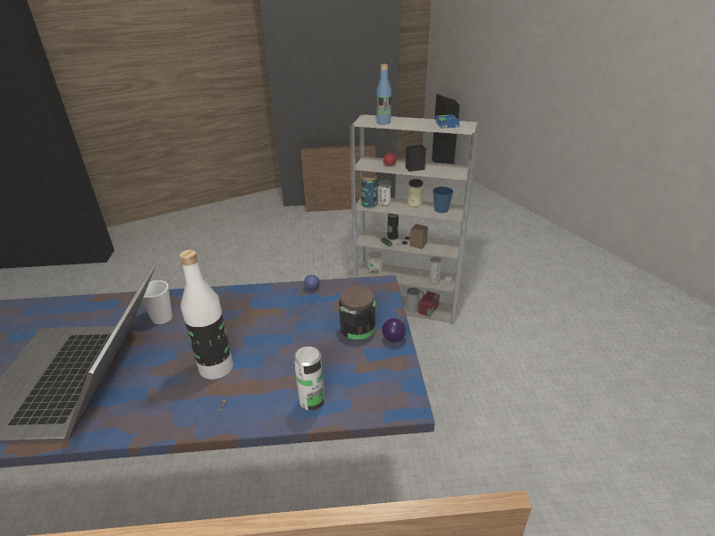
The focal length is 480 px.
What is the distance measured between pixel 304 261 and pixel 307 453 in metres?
1.358

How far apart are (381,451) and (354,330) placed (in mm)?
910

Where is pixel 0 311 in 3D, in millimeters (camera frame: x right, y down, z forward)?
(-942, 114, 1274)

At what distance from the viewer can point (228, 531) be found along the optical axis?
50.1 cm

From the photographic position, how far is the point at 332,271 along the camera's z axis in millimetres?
2875

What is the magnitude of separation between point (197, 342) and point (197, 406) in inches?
5.20

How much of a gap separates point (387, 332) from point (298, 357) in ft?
0.881

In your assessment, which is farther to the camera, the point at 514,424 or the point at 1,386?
the point at 514,424

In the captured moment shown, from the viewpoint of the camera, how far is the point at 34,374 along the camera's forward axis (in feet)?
3.493

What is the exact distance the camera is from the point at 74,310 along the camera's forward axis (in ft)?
4.173

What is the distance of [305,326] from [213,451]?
0.965 metres

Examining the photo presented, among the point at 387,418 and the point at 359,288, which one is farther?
the point at 359,288

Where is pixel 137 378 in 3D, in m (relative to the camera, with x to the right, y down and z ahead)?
(-0.486, 0.244, 1.066)

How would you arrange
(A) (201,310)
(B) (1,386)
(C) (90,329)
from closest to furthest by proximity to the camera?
(A) (201,310) → (B) (1,386) → (C) (90,329)

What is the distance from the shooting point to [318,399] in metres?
0.970

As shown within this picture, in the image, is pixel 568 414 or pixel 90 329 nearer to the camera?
pixel 90 329

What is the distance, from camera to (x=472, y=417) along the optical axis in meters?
1.971

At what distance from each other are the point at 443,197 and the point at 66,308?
4.916 feet

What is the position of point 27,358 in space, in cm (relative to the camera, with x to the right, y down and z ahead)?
(-75.7, 20.8, 110.7)

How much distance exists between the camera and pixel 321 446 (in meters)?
1.871

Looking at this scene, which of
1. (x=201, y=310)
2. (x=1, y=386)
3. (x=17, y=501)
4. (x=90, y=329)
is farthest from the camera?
(x=17, y=501)

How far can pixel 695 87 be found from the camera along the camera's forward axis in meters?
2.312

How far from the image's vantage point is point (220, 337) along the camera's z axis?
3.335ft
